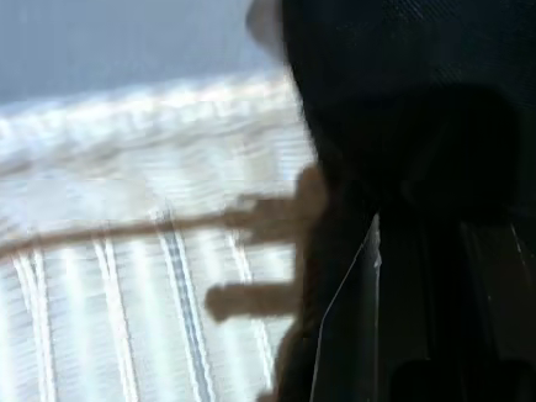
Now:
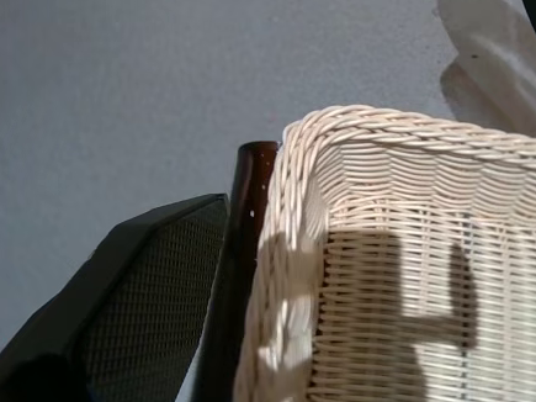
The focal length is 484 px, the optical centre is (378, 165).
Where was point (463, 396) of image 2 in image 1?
out of view
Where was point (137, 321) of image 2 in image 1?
on the gripper
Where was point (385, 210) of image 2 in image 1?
out of view
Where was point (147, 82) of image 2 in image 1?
out of view
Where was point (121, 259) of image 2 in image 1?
on the gripper
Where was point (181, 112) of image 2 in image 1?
out of view
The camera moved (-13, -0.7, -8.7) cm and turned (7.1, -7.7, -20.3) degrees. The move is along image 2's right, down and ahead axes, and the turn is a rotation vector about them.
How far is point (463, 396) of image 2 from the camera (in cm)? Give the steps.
Same point in image 1: out of view, so can't triangulate
Depth by eye ≈ 25.1 cm
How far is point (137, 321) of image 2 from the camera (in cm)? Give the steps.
Same point in image 1: it moves with the camera, so can't triangulate
Depth by eye ≈ 7.4 cm
